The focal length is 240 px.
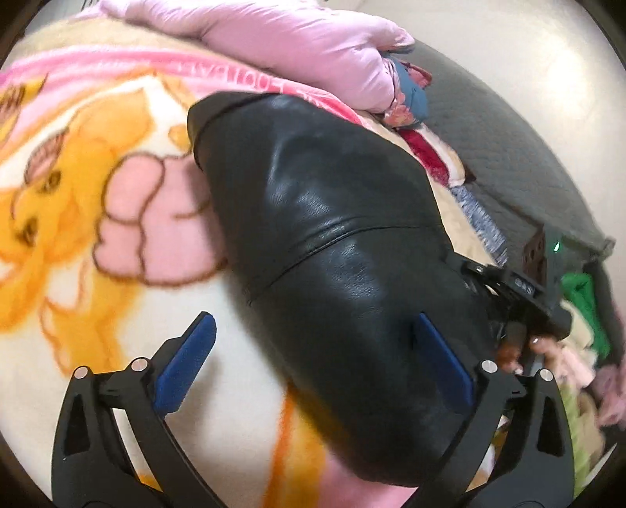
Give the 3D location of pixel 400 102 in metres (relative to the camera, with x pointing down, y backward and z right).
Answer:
(-0.575, -0.772, 0.345)

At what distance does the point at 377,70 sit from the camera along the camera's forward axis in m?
0.639

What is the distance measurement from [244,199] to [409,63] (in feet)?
4.955

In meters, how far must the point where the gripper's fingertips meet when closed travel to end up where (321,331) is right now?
0.019

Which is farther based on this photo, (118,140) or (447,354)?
(118,140)

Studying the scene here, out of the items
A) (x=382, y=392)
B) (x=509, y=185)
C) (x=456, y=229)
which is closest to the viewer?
(x=382, y=392)

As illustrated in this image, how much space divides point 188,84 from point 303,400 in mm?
431

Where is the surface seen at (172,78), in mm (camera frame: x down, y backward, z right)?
(-273, -264, -224)

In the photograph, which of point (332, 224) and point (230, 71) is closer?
point (332, 224)

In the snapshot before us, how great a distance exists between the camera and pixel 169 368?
0.215 ft

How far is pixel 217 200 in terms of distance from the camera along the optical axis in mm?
148

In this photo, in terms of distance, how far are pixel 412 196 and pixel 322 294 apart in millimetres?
95

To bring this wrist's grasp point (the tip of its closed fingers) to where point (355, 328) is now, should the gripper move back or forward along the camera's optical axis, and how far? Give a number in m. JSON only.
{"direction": "back", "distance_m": 0.022}

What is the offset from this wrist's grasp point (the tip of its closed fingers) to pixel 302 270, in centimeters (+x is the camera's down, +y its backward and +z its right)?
(-2.4, 1.4, -0.5)

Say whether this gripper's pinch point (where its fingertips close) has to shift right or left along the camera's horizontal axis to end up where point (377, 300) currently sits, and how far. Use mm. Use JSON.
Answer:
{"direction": "right", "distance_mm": 31}

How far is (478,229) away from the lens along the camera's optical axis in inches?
31.44

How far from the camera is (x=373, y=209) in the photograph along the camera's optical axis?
0.439 feet

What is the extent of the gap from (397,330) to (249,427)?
103 millimetres

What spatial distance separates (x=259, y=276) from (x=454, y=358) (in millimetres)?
100

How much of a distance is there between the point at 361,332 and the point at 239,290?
9.3cm

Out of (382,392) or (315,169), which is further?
(315,169)

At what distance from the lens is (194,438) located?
3.50 inches

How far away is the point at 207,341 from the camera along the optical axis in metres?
0.101

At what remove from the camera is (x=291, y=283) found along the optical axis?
0.384 feet

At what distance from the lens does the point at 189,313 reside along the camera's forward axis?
13.5cm

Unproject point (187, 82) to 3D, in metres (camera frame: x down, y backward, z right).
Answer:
(-0.269, -0.280, -0.201)

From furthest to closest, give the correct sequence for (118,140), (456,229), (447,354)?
(456,229)
(118,140)
(447,354)
